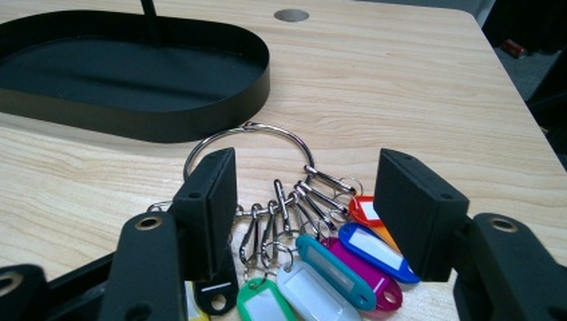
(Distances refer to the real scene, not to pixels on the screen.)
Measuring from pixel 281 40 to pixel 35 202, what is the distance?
28.3 cm

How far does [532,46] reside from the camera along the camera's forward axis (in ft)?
5.43

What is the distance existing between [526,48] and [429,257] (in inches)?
87.20

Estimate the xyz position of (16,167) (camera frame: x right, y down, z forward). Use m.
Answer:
(-0.187, 0.005, 0.203)

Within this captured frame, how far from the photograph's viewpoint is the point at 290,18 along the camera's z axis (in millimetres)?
398

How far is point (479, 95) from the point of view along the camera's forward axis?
0.880 ft

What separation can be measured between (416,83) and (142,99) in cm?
25.7

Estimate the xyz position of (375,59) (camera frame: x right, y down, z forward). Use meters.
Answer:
(0.100, -0.110, 0.316)

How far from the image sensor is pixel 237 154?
213mm

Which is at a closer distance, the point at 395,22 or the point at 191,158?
the point at 191,158

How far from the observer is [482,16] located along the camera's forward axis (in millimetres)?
1339

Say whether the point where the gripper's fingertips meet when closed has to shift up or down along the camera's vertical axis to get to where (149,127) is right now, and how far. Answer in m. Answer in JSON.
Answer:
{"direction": "up", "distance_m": 0.030}

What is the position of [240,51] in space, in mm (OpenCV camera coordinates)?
(-46, -116, 308)

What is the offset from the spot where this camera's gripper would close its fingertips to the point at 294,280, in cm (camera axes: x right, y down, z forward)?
(-0.3, 5.3, 3.1)

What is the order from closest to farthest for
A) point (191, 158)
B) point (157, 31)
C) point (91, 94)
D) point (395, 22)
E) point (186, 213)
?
point (186, 213) < point (191, 158) < point (91, 94) < point (157, 31) < point (395, 22)

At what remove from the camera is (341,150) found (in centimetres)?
21.6

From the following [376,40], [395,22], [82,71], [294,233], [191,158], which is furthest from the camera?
[395,22]

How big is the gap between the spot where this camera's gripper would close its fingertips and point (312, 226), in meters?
0.06

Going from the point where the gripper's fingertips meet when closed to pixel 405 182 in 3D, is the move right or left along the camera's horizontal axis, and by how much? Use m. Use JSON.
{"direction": "right", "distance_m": 0.027}

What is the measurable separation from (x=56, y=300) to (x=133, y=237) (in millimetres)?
20

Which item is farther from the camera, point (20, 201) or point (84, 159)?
point (84, 159)

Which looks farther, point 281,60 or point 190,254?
point 281,60

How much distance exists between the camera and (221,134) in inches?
8.87

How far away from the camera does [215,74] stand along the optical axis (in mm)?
287

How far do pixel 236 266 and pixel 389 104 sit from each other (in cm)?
19.0

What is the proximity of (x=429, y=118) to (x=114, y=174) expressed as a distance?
248 mm

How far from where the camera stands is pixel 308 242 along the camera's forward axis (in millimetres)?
145
